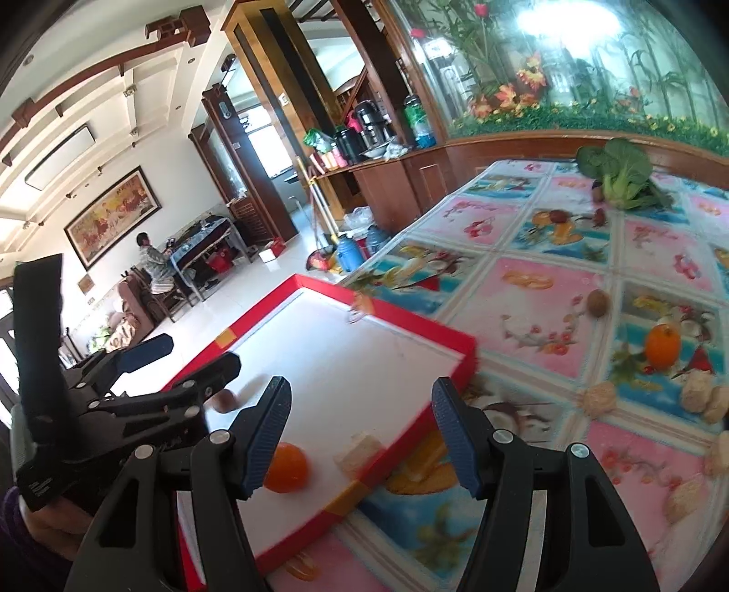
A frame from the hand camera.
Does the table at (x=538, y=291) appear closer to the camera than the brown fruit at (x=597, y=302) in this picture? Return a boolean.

False

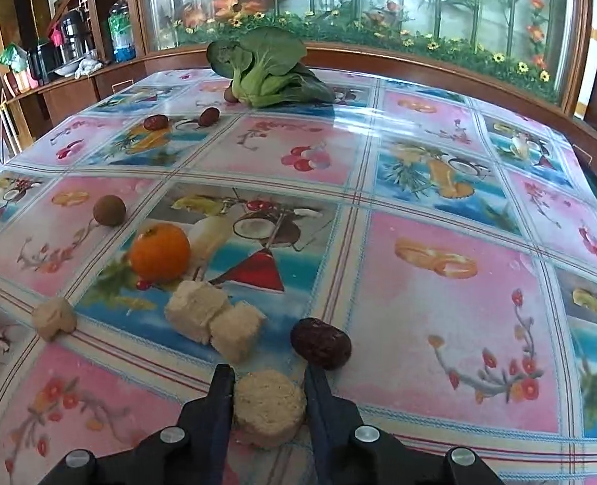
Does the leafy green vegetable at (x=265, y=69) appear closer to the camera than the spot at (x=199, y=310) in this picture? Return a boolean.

False

